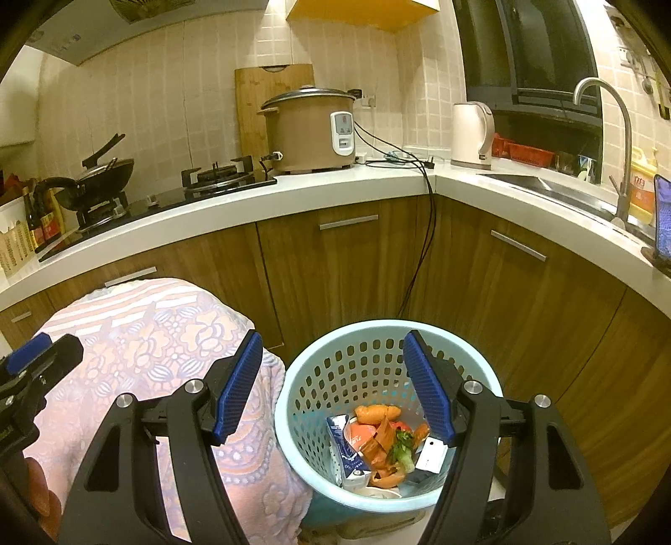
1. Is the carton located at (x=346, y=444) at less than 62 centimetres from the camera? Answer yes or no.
Yes.
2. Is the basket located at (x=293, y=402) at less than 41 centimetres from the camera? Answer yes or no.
Yes.
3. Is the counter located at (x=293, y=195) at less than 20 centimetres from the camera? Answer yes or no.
No.
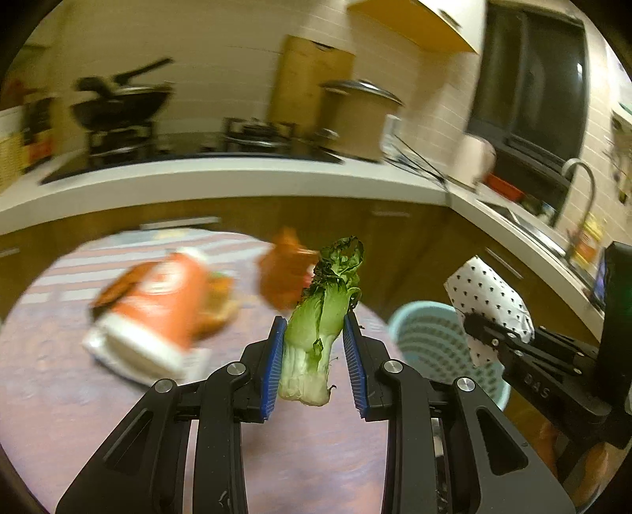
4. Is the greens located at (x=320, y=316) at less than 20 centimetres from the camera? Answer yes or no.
Yes.
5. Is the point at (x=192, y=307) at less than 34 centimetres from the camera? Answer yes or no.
Yes.
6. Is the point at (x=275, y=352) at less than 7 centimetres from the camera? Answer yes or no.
No.
